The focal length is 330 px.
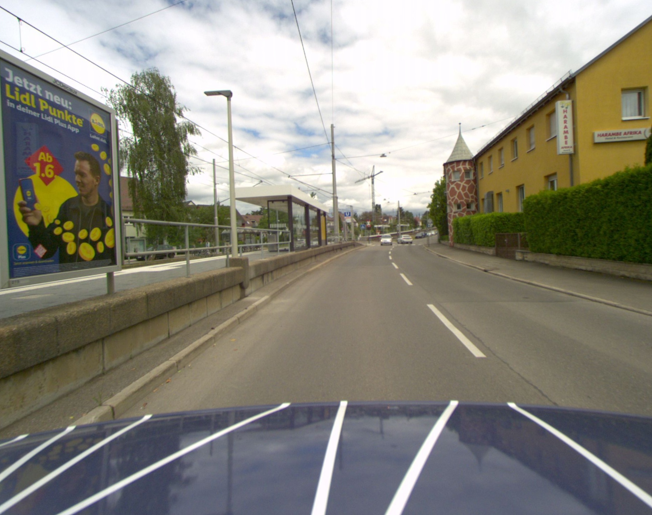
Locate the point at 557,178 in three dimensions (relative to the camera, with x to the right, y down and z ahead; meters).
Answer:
(12.38, -4.22, 16.53)

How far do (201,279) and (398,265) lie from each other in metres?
12.4

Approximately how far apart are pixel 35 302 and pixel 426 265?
53.9ft

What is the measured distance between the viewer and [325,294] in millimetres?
9426

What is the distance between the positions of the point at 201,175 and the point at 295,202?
15473 millimetres

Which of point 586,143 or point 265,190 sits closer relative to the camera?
point 265,190

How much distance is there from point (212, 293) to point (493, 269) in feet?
39.3

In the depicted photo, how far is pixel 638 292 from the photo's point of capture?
7544mm

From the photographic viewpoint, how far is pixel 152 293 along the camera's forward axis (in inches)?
199

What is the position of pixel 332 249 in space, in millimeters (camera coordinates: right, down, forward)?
(580, -597, 23852)

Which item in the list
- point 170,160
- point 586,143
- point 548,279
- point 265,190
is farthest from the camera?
point 170,160

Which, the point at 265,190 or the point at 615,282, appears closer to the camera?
the point at 615,282

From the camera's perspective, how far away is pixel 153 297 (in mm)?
4688

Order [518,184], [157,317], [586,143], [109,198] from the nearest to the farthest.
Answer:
[109,198] → [157,317] → [586,143] → [518,184]

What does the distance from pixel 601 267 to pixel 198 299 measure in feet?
37.5

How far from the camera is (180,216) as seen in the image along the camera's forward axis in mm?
24074

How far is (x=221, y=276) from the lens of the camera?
714cm

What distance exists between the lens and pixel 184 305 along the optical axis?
503cm

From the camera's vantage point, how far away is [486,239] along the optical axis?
66.1ft

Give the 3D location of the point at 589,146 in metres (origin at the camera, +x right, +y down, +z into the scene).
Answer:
(12.03, -5.03, 13.90)

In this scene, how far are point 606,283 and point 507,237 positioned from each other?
850 centimetres

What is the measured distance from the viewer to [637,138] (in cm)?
1340

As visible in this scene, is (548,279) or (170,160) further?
(170,160)
